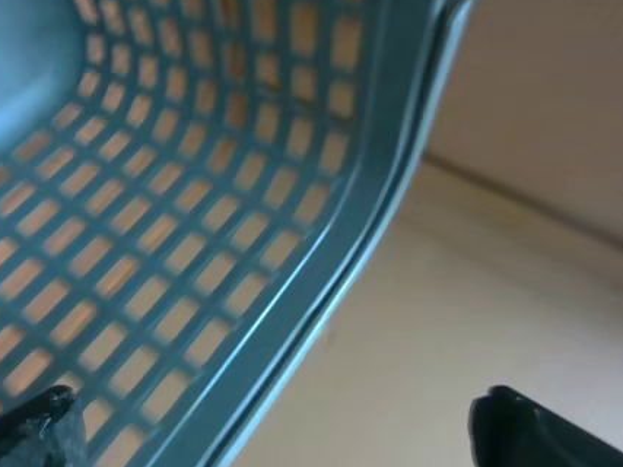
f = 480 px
For my depth test, please say which of the spot at pixel (171, 282) and the spot at pixel (495, 432) is the farther object.

spot at pixel (171, 282)

Along the viewing direction, how far away is the spot at pixel (397, 108) (mm)? A rough figure will do.

237

Q: distance between the spot at pixel (171, 282) and the spot at pixel (76, 177) (mm)? A rough figure will do.

97

What is the distance between the spot at pixel (495, 432) and the spot at pixel (24, 133), measured point to point (mm)? A rough figure will do.

326

Camera-wise, the spot at pixel (206, 369) or the spot at pixel (76, 177), which is closer?

spot at pixel (206, 369)

Give the 3D distance separating the spot at pixel (206, 369) and the spot at pixel (582, 463). (in mm) A rough figure will do.

208

How far back from the lens is the spot at pixel (24, 133) (mm)? A rough figure will do.

303

From this vantage point, how far off is the spot at pixel (582, 463) (mm)? A rough figure will do.

67

